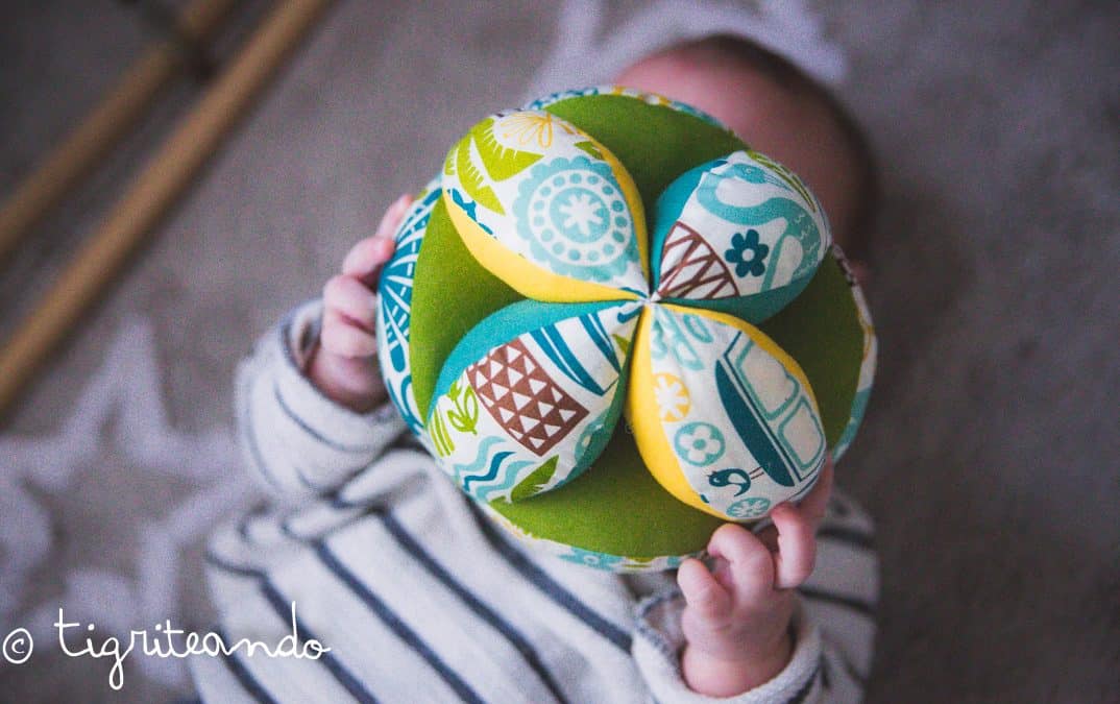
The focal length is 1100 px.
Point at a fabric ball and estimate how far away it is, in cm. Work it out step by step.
Pixel: (622, 326)
Edge pixels: (413, 205), (841, 451)
Apparent size = √((841 - 413)² + (451 - 205)²) = 494 px
Physical size ≈ 12.8 cm
Depth = focal length · physical size / apparent size = 1100 · 12.8 / 494 = 28.5 cm
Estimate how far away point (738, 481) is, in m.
0.283
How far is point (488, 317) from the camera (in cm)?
29.2
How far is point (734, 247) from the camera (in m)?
0.276
